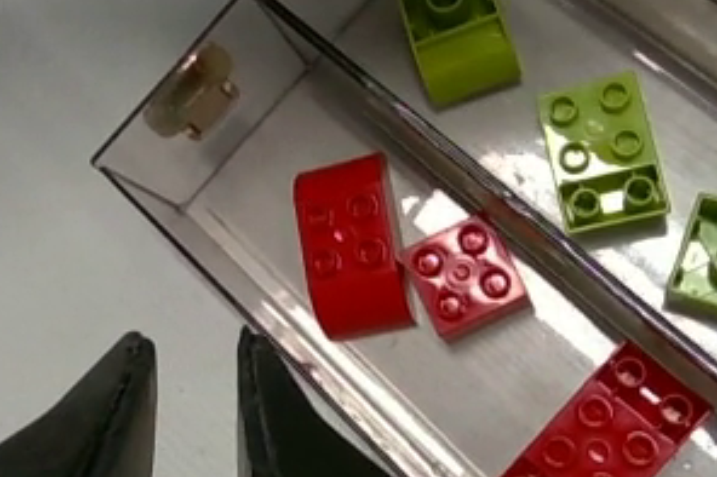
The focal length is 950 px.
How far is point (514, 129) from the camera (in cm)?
33.1
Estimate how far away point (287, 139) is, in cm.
36.3
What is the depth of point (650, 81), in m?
0.317
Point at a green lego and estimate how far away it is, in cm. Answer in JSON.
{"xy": [463, 49], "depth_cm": 32.4}
